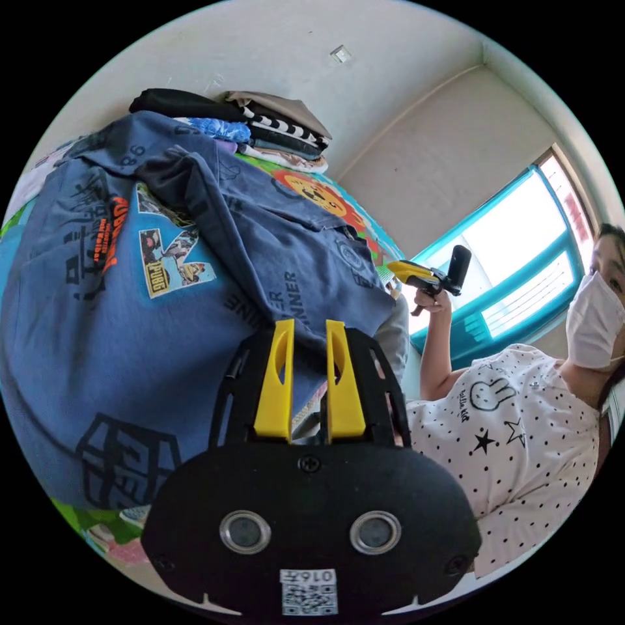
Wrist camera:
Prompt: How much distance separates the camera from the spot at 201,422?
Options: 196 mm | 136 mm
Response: 136 mm

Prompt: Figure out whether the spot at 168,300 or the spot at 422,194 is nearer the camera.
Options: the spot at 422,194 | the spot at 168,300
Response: the spot at 168,300

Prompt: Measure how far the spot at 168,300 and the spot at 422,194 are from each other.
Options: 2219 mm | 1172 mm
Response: 2219 mm

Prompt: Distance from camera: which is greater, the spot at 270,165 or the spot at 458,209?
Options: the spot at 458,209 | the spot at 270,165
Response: the spot at 458,209

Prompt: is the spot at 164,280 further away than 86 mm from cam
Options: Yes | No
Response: Yes

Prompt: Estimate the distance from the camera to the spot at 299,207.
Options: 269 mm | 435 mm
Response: 435 mm

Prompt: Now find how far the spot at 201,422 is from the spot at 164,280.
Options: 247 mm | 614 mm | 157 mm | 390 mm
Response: 157 mm

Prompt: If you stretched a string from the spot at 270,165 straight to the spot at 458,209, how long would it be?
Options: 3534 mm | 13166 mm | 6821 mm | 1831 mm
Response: 1831 mm

